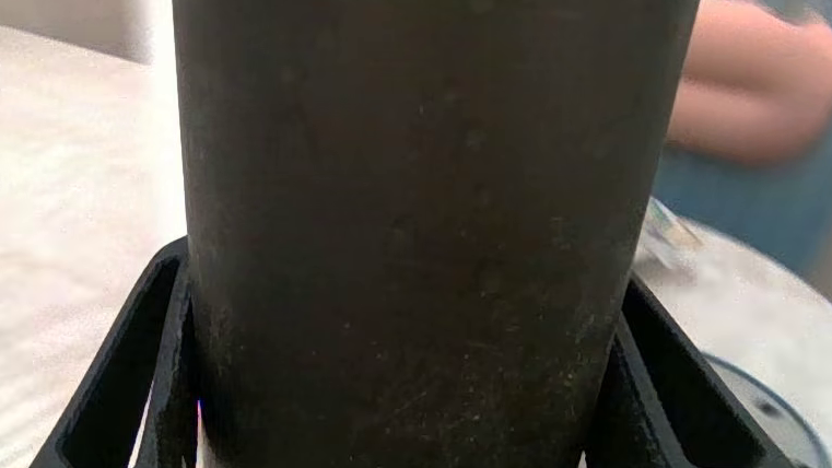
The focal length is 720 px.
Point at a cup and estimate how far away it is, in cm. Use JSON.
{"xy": [426, 245], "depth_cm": 6.6}
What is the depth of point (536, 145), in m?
0.061
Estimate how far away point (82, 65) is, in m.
0.844
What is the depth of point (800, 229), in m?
1.047
